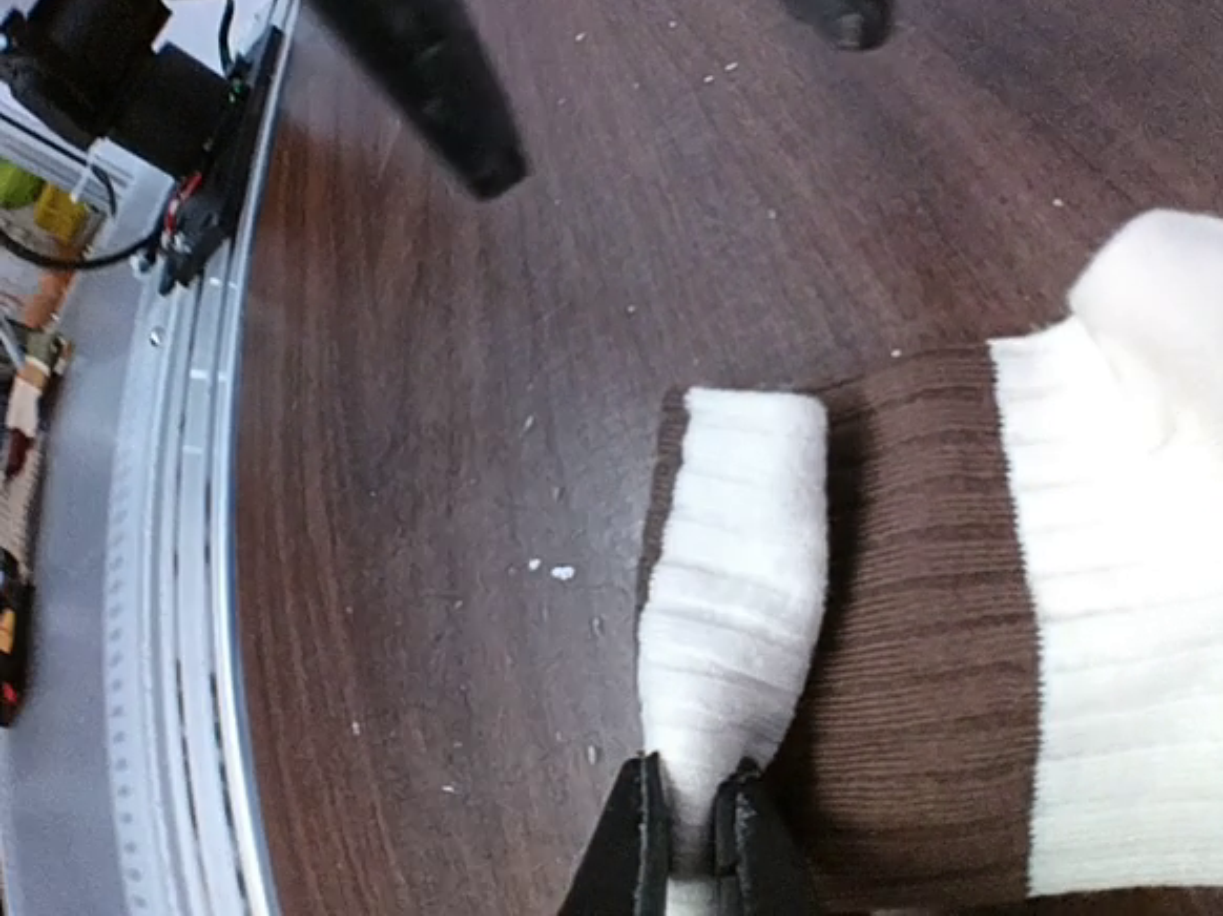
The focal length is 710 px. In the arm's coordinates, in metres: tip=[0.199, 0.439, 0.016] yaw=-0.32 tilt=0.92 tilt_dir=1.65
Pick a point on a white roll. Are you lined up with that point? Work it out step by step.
White roll: pixel (736, 559)
Spot straight below the gripper: (714, 783)
Gap right in the image ≈ 0.012 m
Gap up in the image ≈ 0.031 m
Image right, in the arm's axes = (cos(yaw), sin(yaw)) = (cos(-0.32), sin(-0.32)) = (0.949, -0.315)
Image up, in the arm's axes = (-sin(yaw), cos(yaw)) = (0.315, 0.949)
Move = gap right × image right + gap up × image up = 0.012 × (0.949, -0.315) + 0.031 × (0.315, 0.949) = (0.021, 0.026) m
New position = tip + move = (0.199, 0.439) + (0.021, 0.026) = (0.220, 0.465) m
Length of the move = √(0.021² + 0.026²) = 0.033 m
Lined up (within 0.02 m)? 0.033 ≥ 0.02, so no
